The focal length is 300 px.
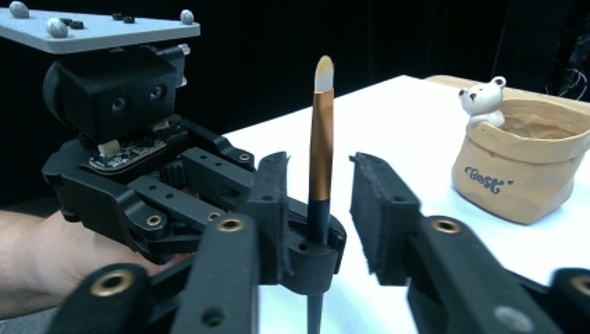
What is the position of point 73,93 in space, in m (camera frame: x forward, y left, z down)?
(0.121, 0.089, -0.029)

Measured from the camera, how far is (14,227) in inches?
7.41

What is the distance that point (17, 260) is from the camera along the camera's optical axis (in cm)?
17.7

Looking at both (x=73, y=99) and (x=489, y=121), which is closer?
(x=73, y=99)

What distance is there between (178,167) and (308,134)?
29.8 centimetres

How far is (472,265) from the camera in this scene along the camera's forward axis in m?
0.06

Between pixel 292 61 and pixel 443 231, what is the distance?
3.750 ft

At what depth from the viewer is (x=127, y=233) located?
4.72 inches

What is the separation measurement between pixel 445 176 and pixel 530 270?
120mm

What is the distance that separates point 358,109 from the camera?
48.6 cm

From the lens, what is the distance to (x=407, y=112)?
1.476ft

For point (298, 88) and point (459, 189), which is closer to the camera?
point (459, 189)

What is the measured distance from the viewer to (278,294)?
8.67 inches

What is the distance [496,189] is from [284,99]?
3.314ft

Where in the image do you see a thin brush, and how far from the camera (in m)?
(320, 139), 0.093 m

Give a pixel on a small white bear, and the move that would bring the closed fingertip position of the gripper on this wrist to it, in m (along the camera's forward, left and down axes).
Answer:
[482,98], offset (0.114, -0.132, -0.058)

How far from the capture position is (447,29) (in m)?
1.30

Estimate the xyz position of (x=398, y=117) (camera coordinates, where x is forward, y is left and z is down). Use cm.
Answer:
(43.8, -15.1, -7.1)

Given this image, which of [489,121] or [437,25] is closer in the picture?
[489,121]
